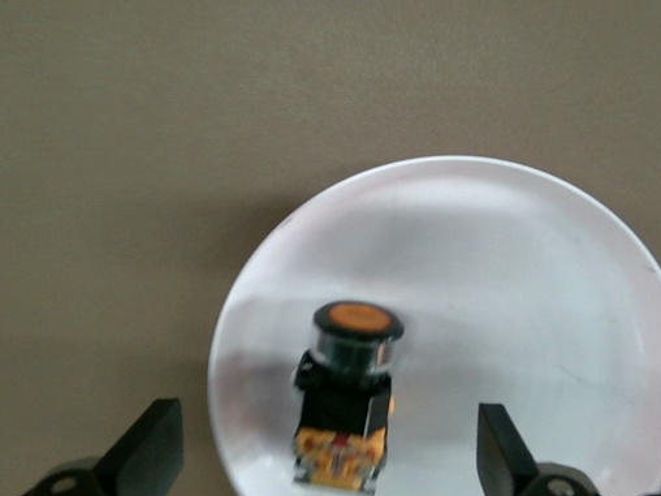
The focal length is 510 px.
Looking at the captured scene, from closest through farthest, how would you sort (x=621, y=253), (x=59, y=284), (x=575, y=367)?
(x=621, y=253), (x=575, y=367), (x=59, y=284)

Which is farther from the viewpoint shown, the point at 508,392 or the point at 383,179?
the point at 508,392

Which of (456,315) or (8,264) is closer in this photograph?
(456,315)

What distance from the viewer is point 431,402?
0.21 metres

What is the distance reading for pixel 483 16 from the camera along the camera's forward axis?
0.19 m

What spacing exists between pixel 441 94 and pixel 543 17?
48mm

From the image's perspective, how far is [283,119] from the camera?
0.658 feet

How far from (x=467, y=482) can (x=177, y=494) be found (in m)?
0.13

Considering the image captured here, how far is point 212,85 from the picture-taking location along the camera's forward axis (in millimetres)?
201

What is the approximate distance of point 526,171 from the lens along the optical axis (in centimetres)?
17.6

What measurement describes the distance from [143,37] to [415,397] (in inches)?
7.18

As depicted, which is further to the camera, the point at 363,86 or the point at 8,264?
the point at 8,264

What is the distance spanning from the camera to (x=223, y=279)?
0.22 m

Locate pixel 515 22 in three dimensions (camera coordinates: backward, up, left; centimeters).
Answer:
(-18.5, 8.7, -7.1)

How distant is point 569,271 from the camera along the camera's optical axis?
19.0 cm

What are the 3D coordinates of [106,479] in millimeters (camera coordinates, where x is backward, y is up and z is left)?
(-118, -52, 50)

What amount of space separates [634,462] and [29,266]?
0.869 ft

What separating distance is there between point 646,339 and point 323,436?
13.0 centimetres

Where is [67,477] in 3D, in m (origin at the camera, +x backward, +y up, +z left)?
(-0.114, -0.050, 0.057)

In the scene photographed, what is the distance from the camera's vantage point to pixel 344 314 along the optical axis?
196 mm

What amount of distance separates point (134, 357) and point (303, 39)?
0.15m

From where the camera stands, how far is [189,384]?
0.742 feet

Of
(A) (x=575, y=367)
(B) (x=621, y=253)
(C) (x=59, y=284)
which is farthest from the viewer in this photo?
(C) (x=59, y=284)
